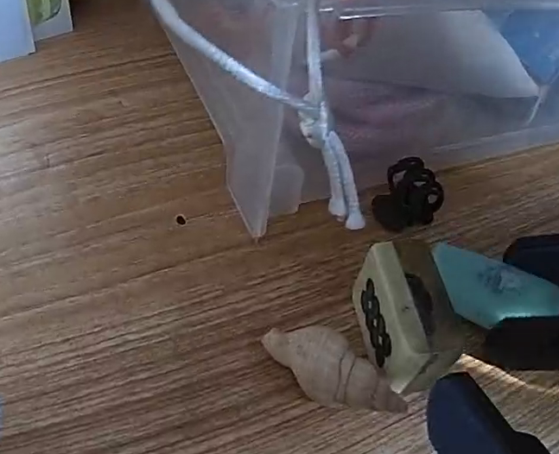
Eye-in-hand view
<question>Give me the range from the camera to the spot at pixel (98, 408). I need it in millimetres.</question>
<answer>It's about 122 mm away.</answer>
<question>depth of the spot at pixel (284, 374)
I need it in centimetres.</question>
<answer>Depth: 13.5 cm.</answer>
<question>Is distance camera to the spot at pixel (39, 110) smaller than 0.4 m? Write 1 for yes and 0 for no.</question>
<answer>1</answer>
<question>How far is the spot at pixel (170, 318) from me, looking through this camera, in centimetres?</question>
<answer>14.1 cm or so.</answer>
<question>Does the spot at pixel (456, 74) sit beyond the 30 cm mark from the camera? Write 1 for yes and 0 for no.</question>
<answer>0</answer>
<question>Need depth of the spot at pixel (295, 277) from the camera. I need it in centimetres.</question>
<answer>Its depth is about 15.5 cm.</answer>
